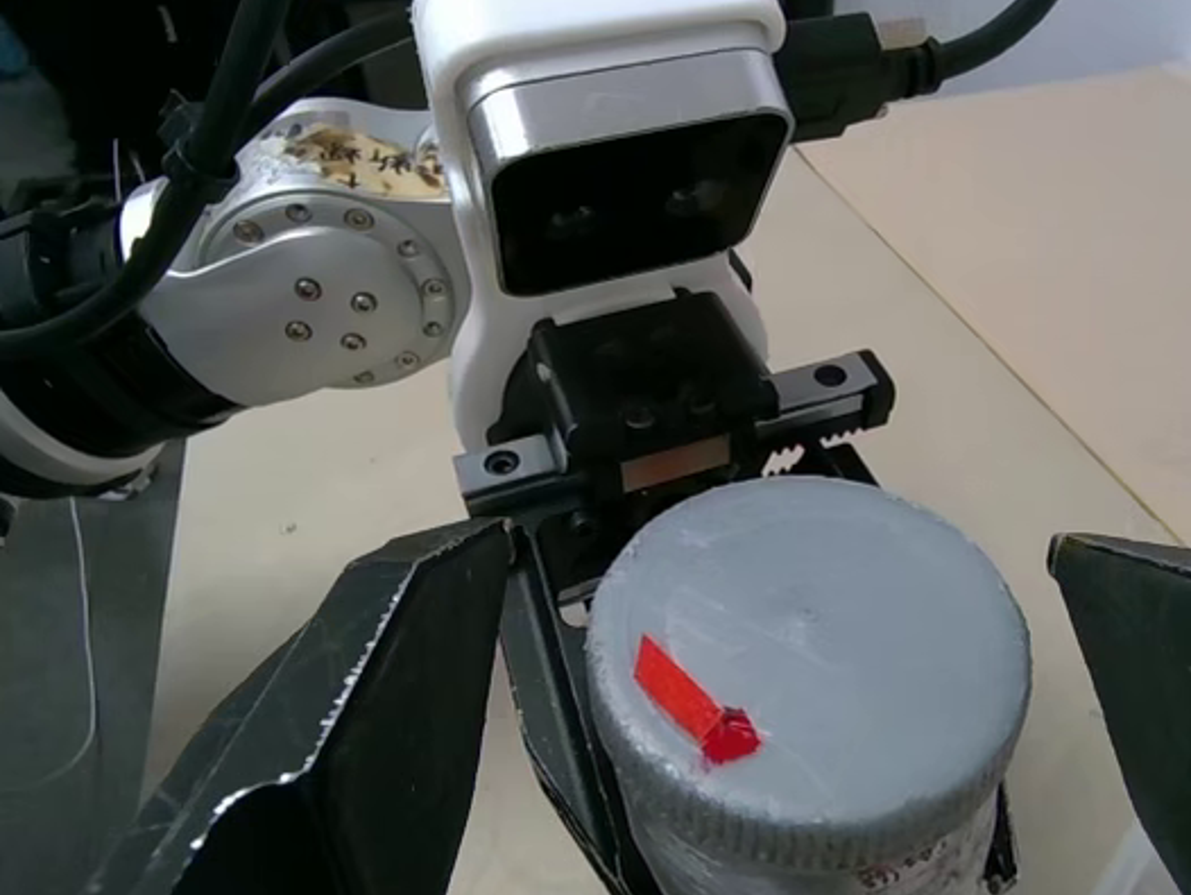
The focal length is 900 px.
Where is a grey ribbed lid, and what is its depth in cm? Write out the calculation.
Location: (804, 671)
Opposite edges: (592, 674), (1029, 674)
Apparent size = 1029 - 592 = 437 px
Real size: about 4.6 cm
Distance = focal length * real size / apparent size = 900 * 4.6 / 437 = 9.5 cm
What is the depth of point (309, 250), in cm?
19.2
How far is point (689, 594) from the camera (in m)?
0.100
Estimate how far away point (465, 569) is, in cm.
8.8
